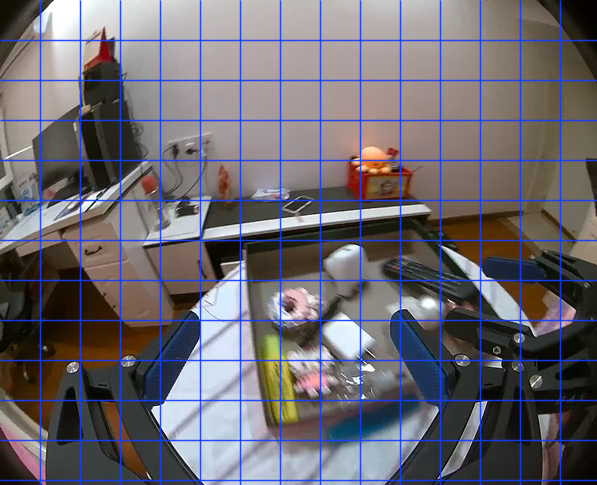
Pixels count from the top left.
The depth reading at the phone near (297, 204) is 114.5cm.
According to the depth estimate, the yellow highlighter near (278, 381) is 19.9cm from the camera.
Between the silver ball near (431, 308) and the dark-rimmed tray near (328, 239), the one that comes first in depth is the silver ball.
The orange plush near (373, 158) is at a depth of 104.9cm.
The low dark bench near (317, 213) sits 108.6cm from the camera.
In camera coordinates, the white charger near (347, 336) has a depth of 22.8cm.
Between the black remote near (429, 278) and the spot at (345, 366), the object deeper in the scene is the black remote near (429, 278).
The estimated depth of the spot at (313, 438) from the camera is 16.0cm.
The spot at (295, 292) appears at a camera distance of 27.5cm.
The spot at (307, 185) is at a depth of 129.9cm.
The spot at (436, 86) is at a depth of 98.3cm.
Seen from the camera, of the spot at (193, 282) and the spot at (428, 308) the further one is the spot at (193, 282).
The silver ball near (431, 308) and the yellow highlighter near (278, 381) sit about 18.4cm from each other.
